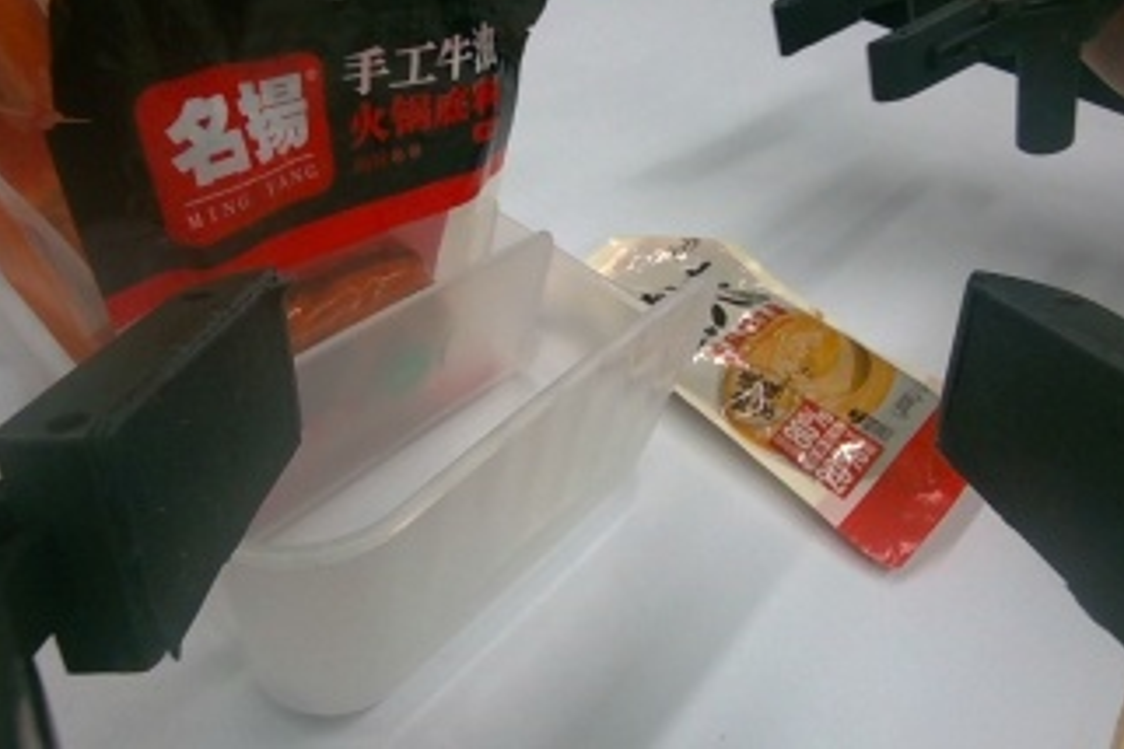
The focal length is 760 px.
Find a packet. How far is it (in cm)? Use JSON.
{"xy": [810, 400], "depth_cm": 25.8}
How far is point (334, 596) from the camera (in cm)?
12.4
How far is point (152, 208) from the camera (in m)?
0.14
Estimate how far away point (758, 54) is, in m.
0.54
